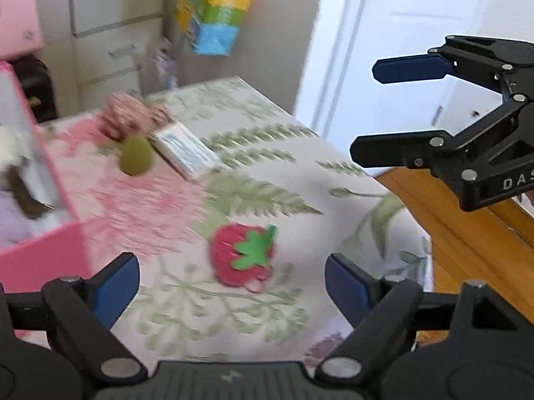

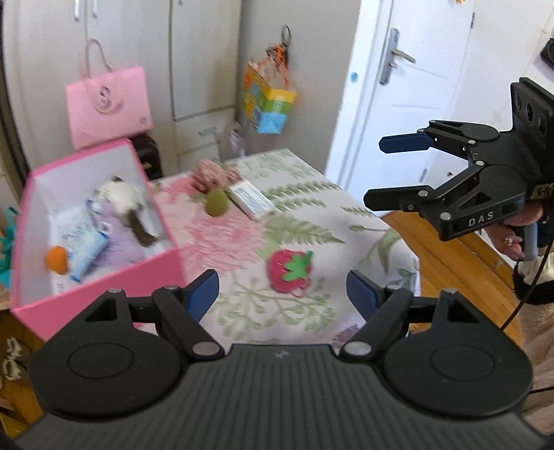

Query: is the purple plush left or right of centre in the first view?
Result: left
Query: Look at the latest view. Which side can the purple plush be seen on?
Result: left
